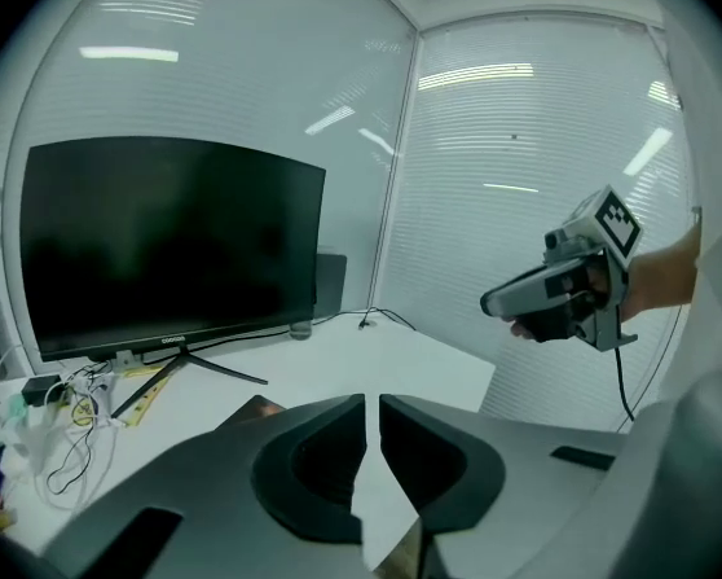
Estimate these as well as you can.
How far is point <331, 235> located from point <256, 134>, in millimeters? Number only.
401
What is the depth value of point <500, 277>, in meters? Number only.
0.567
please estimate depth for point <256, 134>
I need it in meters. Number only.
0.428
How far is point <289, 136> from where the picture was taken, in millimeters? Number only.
489
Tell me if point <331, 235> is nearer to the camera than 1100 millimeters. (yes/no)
Yes.
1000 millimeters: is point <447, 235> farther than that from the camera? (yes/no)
No.
